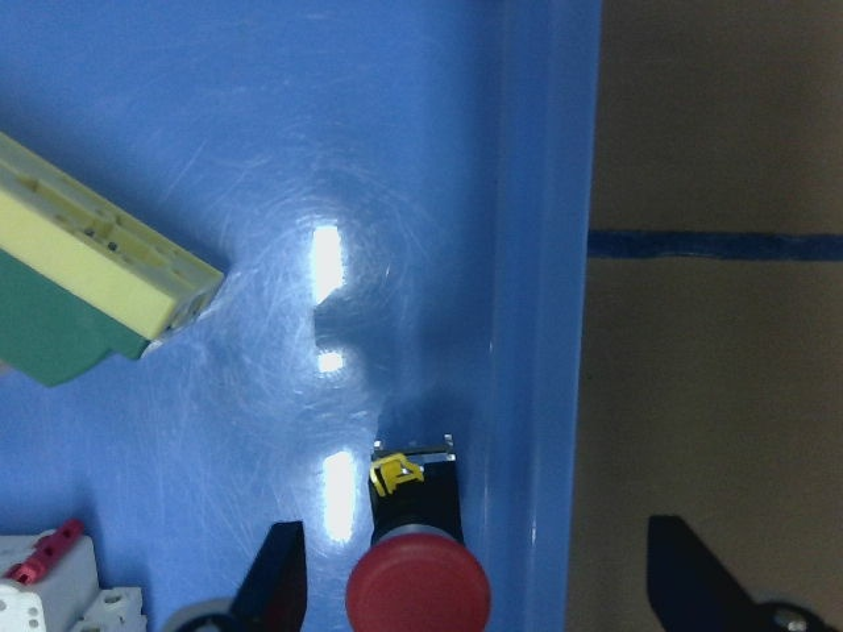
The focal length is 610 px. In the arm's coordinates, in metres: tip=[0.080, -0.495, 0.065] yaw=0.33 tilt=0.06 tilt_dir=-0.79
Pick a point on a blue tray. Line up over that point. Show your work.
Blue tray: at (397, 131)
Where the gripper would land: (460, 473)
Offset right in the picture ≈ -0.018 m
Offset up in the picture ≈ 0.112 m
Picture right, in the arm's axes = (cos(yaw), sin(yaw)) = (cos(0.33), sin(0.33)) = (0.946, 0.324)
Picture up, in the arm's axes = (-sin(yaw), cos(yaw)) = (-0.324, 0.946)
Move = offset right · picture right + offset up · picture up = -0.018 · (0.946, 0.324) + 0.112 · (-0.324, 0.946) = (-0.053, 0.100) m
Goal = tip + move = (0.080, -0.495) + (-0.053, 0.100) = (0.027, -0.395) m
Length of the move = √((-0.053)² + 0.100²) = 0.113 m
Lined up already (within 0.02 m)? 0.113 ≥ 0.02, so no
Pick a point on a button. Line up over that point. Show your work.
Button: at (418, 586)
Where the gripper would land: (460, 473)
Offset right in the picture ≈ -0.014 m
Offset up in the picture ≈ -0.011 m
Picture right, in the arm's axes = (cos(yaw), sin(yaw)) = (cos(0.33), sin(0.33)) = (0.946, 0.324)
Picture up, in the arm's axes = (-sin(yaw), cos(yaw)) = (-0.324, 0.946)
Move = offset right · picture right + offset up · picture up = -0.014 · (0.946, 0.324) + (-0.011) · (-0.324, 0.946) = (-0.010, -0.015) m
Goal = tip + move = (0.080, -0.495) + (-0.010, -0.015) = (0.070, -0.510) m
Length of the move = √((-0.010)² + (-0.015)²) = 0.018 m
Lined up already (within 0.02 m)? 0.018 < 0.02, so yes
